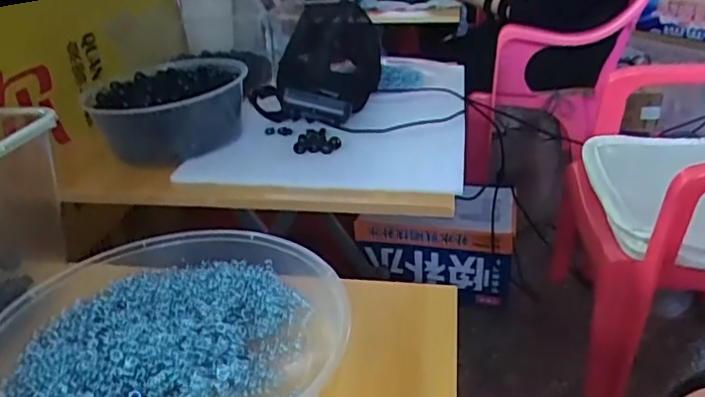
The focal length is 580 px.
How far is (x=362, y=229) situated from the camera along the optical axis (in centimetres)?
119.4

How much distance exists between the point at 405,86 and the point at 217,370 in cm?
70.1

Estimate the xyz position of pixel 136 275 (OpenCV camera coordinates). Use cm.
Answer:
(-17.1, 6.1, 45.7)

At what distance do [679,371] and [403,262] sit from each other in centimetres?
55.9

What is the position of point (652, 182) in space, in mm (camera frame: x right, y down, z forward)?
(561, -31, 1077)

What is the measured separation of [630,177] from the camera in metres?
1.062

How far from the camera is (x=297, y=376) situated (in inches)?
14.64

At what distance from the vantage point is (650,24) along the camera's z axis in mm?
2544

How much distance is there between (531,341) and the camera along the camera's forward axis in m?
1.150

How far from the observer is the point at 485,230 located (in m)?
1.176

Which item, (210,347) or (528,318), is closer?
(210,347)

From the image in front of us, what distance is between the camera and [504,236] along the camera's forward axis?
117.5cm

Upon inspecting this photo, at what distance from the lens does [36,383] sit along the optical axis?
355mm

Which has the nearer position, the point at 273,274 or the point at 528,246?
the point at 273,274

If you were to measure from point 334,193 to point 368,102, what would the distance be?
0.279 meters

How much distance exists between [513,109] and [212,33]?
2.751 ft

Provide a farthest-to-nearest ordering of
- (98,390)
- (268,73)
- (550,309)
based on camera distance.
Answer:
(550,309), (268,73), (98,390)

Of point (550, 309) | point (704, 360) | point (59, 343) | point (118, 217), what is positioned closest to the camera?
point (59, 343)

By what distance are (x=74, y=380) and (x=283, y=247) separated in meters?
0.172

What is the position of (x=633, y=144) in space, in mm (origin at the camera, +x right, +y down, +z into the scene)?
(531, -103, 1092)

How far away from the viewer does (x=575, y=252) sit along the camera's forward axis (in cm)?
126.6

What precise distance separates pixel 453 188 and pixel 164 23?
25.96 inches

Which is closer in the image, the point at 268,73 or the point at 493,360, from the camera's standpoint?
the point at 268,73
